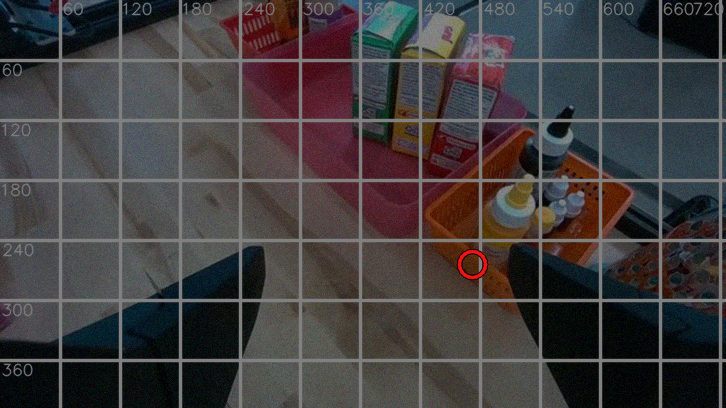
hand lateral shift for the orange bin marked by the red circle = Right: 0.078 m
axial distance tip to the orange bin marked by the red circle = 0.163 m
